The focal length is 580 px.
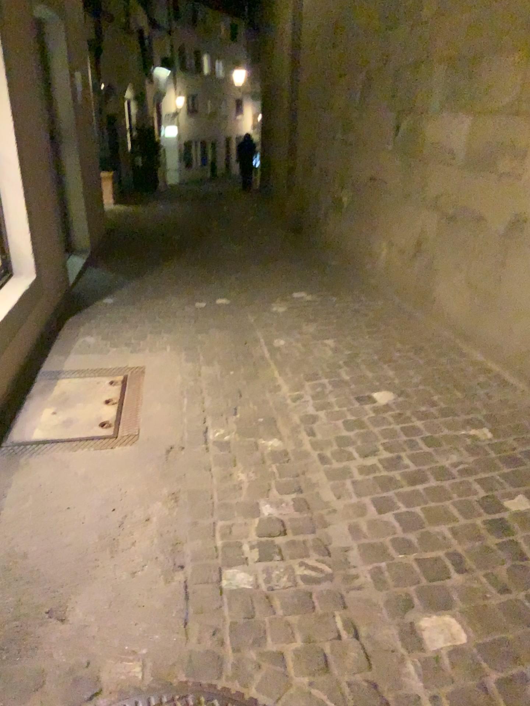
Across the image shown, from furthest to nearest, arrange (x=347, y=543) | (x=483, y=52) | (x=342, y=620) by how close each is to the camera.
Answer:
1. (x=483, y=52)
2. (x=347, y=543)
3. (x=342, y=620)

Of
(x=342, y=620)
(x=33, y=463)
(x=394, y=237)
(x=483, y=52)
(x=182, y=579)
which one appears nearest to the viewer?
(x=342, y=620)

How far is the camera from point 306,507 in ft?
6.98

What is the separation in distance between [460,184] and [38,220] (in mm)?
2595

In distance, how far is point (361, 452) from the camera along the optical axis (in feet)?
8.03

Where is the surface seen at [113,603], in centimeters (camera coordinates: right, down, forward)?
(-44, 75, 169)

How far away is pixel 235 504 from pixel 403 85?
3.61 meters

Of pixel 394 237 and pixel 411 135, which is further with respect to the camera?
pixel 394 237

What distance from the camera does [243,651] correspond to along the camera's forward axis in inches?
61.4

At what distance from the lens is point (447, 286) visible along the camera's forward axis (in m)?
3.76

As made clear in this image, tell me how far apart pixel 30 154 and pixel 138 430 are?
6.38 feet

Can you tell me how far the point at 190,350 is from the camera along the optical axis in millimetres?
3516

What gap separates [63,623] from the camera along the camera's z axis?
163 cm

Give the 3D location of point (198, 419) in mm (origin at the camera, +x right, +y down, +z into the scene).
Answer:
(-303, 344, 2717)

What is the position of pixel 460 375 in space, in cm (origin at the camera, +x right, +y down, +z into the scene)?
(104, 16, 308)

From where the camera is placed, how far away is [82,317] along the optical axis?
4047 millimetres

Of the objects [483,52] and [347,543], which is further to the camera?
[483,52]

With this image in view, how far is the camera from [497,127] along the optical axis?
3150mm

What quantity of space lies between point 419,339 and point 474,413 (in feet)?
3.22

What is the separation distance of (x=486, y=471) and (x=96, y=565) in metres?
1.47

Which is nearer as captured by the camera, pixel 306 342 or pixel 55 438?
pixel 55 438

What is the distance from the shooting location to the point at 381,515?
207 cm

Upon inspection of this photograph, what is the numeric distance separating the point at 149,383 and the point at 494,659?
2044mm
